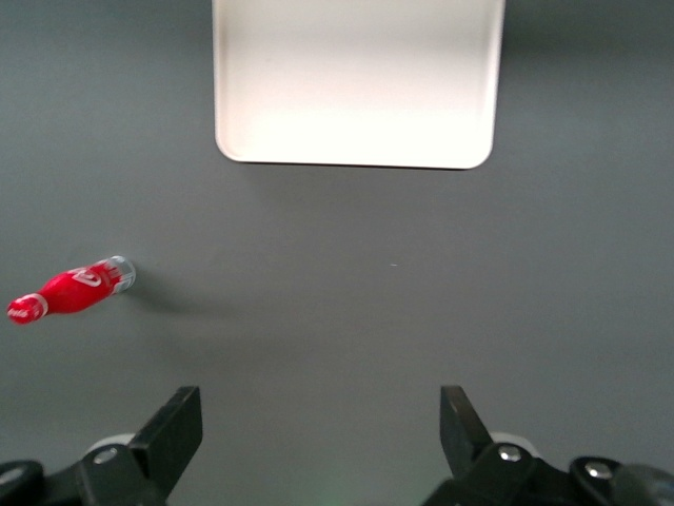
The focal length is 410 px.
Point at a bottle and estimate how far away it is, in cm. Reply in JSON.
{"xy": [74, 290], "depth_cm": 49.1}
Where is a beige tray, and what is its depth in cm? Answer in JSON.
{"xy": [387, 83], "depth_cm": 55.5}
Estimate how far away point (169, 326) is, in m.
0.613
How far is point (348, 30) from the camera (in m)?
0.544
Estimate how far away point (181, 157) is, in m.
0.572
